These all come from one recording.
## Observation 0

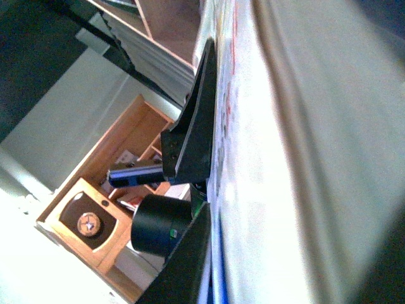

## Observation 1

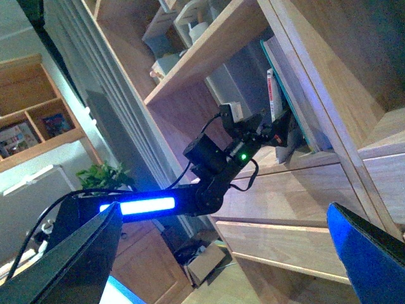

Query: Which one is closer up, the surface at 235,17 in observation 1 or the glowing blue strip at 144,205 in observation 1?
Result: The glowing blue strip at 144,205 in observation 1
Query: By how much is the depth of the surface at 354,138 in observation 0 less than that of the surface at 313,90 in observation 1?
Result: 346 mm
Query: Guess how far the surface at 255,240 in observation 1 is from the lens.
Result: 798 mm
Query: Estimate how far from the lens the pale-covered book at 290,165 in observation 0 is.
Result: 63 mm
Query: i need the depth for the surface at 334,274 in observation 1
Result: 616 mm
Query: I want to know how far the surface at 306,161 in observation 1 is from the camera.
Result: 515 mm
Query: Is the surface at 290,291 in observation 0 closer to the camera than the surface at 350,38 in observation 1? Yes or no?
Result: Yes
